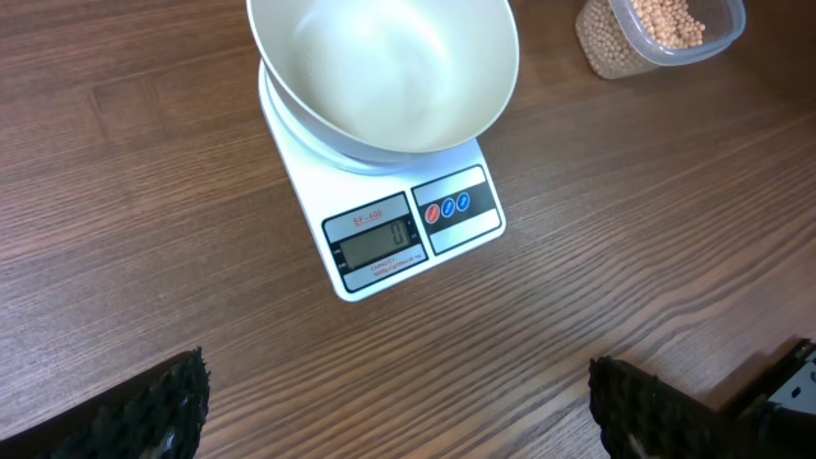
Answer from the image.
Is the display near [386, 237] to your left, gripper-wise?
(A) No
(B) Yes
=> B
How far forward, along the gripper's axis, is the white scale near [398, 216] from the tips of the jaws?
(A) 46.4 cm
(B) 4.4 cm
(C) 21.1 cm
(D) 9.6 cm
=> C
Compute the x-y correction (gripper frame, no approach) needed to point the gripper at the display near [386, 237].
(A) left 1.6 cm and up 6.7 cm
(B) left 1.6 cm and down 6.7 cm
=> B
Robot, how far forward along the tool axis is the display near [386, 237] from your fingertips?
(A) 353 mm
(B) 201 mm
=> B
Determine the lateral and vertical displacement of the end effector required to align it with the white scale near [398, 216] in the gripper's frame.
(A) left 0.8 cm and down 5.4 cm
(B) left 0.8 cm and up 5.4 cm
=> A
